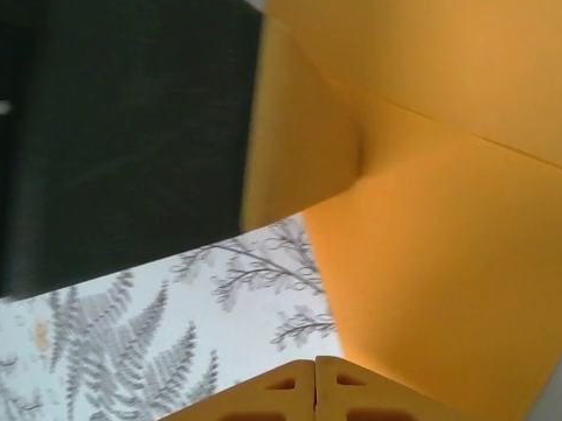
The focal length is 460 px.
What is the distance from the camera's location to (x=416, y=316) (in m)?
0.101

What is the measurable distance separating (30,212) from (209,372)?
3.92 inches

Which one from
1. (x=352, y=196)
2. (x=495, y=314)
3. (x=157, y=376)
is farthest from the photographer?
(x=157, y=376)

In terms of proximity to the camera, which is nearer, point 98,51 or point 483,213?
point 98,51

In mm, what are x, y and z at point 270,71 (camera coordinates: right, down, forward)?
(-2, -23, 76)

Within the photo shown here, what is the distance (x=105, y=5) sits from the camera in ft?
0.219

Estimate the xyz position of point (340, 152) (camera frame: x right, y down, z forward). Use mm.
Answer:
(13, -12, 98)

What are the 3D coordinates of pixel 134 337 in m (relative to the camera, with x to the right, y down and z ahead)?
(-0.055, 0.048, 0.177)

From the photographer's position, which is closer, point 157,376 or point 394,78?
point 394,78

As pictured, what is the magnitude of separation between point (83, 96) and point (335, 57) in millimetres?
63

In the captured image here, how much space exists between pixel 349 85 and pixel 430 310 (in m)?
0.055

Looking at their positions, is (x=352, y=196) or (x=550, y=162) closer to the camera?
(x=550, y=162)

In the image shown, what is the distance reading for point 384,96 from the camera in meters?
0.102

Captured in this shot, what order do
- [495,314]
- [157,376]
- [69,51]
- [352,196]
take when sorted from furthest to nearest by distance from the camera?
[157,376]
[352,196]
[495,314]
[69,51]

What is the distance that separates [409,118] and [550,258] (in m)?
0.040

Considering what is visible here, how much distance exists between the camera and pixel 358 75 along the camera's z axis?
0.106 meters

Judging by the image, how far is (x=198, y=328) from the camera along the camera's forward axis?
5.99 inches

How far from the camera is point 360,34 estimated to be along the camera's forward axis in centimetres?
10.5

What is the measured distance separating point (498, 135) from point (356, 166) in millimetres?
32

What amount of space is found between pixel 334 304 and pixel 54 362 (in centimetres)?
17.1

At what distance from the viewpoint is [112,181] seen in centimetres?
6.9

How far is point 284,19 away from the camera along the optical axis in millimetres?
119

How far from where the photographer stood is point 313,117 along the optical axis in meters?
0.086
